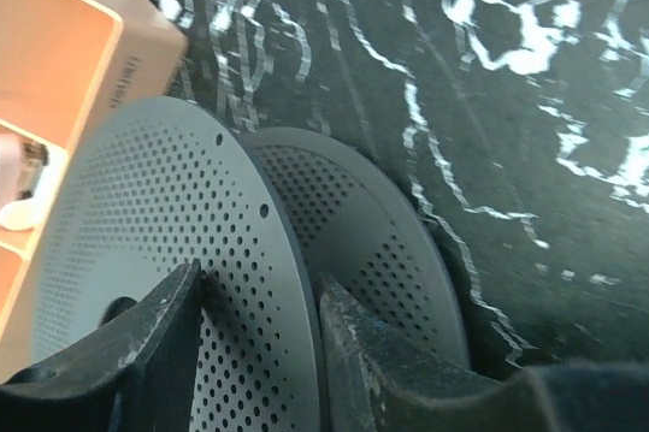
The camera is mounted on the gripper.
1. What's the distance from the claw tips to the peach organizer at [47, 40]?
approx. 22.2 centimeters
